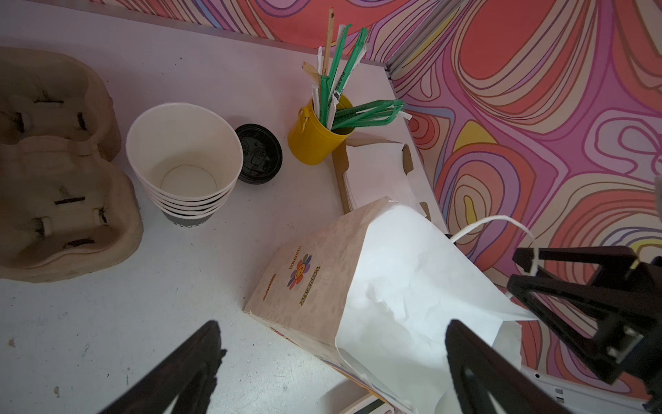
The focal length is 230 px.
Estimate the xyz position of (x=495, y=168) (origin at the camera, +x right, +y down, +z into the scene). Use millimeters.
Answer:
(441, -90, 623)

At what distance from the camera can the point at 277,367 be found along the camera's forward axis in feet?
1.157

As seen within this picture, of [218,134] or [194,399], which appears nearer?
[194,399]

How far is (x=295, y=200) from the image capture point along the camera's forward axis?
45.0cm

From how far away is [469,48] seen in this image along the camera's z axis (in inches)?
24.62

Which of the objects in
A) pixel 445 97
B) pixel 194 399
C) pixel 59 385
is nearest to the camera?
pixel 194 399

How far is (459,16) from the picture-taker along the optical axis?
63.1 centimetres

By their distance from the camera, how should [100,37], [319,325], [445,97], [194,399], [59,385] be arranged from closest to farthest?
[194,399] < [319,325] < [59,385] < [100,37] < [445,97]

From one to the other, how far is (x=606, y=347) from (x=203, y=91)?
577mm

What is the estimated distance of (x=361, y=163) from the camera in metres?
0.519

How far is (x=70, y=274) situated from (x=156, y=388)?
0.245 m

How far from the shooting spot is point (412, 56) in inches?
29.84

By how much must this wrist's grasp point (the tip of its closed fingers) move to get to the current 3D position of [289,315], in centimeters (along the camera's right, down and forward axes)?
(-3.9, 4.4, 11.3)

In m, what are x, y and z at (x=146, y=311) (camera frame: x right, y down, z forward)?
(-0.235, 0.127, 0.293)

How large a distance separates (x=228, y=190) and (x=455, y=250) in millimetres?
223

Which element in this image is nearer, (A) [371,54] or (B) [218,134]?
(B) [218,134]

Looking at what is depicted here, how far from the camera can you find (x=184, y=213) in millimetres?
232

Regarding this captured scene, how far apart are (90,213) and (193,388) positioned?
0.928ft

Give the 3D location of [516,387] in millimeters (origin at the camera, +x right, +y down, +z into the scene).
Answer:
(50, 46, 62)

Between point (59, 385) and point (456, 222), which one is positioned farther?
point (456, 222)

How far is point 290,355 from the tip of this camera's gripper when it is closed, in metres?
0.330

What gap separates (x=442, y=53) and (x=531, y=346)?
818 millimetres

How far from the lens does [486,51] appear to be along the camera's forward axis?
23.47 inches

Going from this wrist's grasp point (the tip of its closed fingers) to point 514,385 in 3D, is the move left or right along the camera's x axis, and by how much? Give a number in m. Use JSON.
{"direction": "right", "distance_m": 0.050}

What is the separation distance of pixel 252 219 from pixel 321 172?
0.179 m

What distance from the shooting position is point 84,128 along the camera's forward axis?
0.880 feet

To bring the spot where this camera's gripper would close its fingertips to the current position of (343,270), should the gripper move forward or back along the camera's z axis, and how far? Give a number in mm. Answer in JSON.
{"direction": "forward", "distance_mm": 84}
